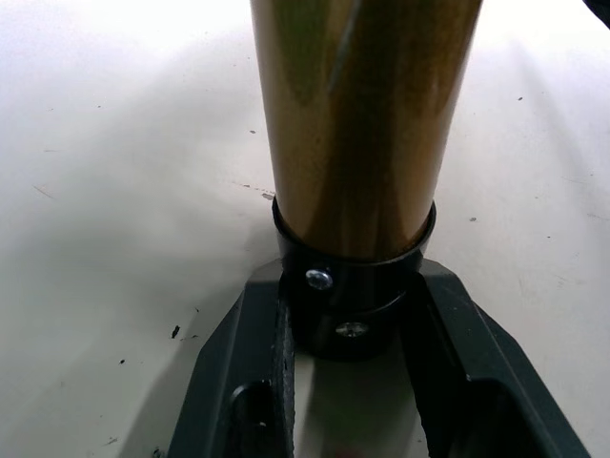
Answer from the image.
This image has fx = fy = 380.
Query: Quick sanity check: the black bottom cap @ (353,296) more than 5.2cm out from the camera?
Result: yes
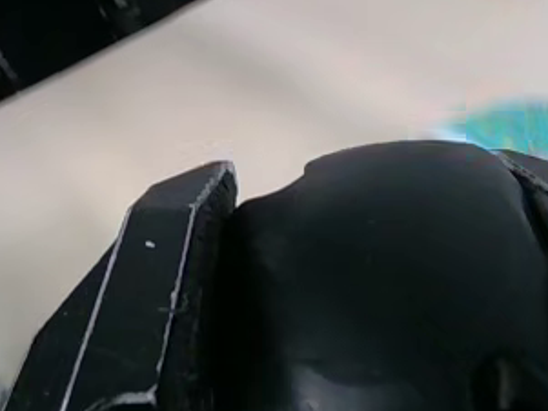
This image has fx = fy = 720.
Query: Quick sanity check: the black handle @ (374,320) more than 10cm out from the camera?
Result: no
